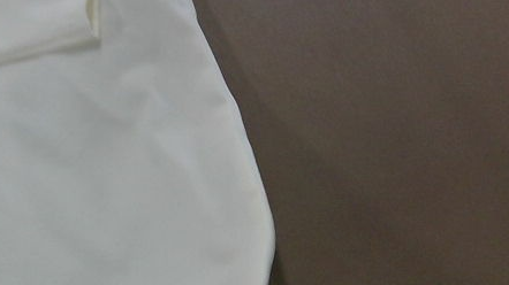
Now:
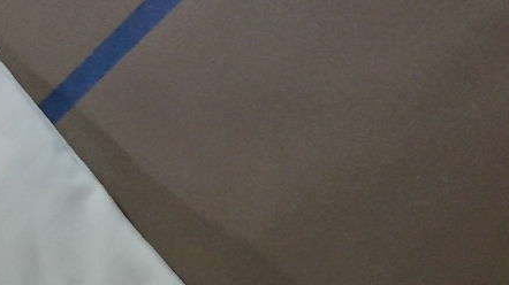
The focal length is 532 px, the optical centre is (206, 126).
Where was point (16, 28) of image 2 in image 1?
out of view
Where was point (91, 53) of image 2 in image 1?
out of view
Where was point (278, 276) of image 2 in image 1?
out of view
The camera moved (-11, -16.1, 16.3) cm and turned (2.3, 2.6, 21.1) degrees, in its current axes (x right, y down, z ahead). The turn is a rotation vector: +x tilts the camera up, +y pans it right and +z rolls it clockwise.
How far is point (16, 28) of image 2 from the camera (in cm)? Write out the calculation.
Match in image 1: out of view, so can't triangulate
Depth ≈ 20.4 cm
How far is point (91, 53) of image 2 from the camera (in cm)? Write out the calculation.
Match in image 1: out of view, so can't triangulate
Depth ≈ 19.3 cm
